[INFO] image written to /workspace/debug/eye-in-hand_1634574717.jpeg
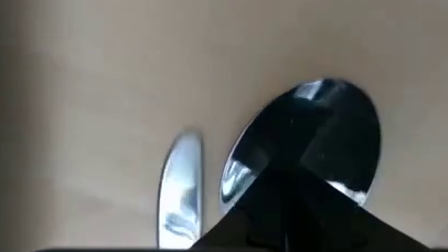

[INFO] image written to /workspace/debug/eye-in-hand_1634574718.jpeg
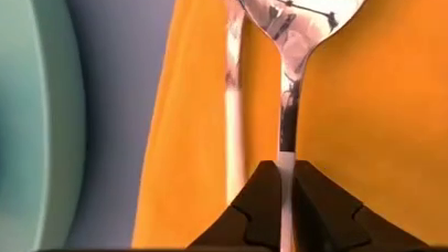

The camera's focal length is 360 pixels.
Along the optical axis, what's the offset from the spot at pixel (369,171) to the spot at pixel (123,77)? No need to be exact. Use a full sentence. The spot at pixel (123,77) sits deeper in the scene than the spot at pixel (369,171), by 7 centimeters.
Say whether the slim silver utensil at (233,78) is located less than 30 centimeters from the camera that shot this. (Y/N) Y
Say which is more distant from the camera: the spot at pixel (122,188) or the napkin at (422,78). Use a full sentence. Ranking the spot at pixel (122,188) and the napkin at (422,78) by depth, the farther comes out as the spot at pixel (122,188).
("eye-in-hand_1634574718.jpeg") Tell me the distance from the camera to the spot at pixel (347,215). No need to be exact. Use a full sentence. The spot at pixel (347,215) lies at roughly 7 centimeters from the camera.
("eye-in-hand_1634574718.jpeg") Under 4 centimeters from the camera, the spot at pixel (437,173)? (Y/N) N
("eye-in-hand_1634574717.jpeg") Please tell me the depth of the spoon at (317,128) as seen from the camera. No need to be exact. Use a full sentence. From the look of it, the spoon at (317,128) is 9 centimeters from the camera.
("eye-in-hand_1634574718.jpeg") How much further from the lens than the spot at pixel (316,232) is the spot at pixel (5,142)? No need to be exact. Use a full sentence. The extra depth of the spot at pixel (5,142) over the spot at pixel (316,232) is 15 centimeters.
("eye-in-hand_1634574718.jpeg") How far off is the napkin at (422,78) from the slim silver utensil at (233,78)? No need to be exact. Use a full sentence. The distance from the slim silver utensil at (233,78) to the napkin at (422,78) is 5 centimeters.
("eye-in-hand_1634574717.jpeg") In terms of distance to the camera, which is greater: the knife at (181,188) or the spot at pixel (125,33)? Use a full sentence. Between the knife at (181,188) and the spot at pixel (125,33), the object deeper in the scene is the knife at (181,188).
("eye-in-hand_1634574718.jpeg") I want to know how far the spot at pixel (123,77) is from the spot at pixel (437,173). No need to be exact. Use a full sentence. The spot at pixel (437,173) lies at a distance from the spot at pixel (123,77) of about 13 centimeters.
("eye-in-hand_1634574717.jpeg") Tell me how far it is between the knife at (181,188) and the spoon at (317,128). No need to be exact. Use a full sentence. The vector from the knife at (181,188) to the spoon at (317,128) has a length of 4 centimeters.
